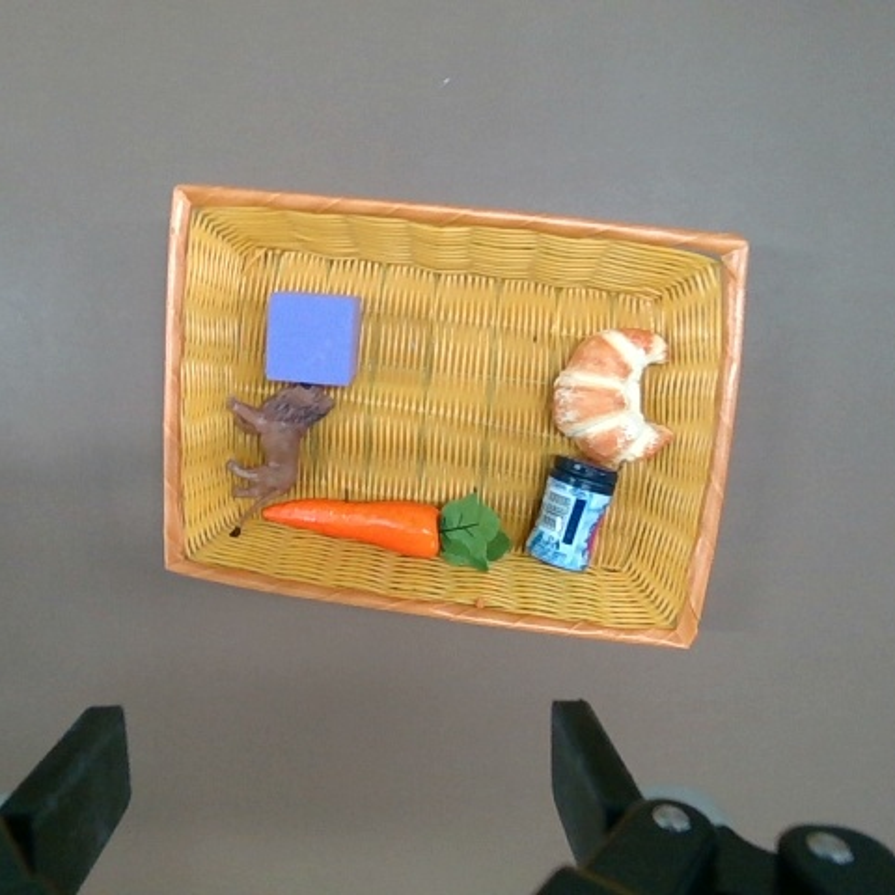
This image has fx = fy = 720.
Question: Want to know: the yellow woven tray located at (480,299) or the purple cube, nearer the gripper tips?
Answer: purple cube

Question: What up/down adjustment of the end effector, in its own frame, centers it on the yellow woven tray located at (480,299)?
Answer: 12.9 cm up

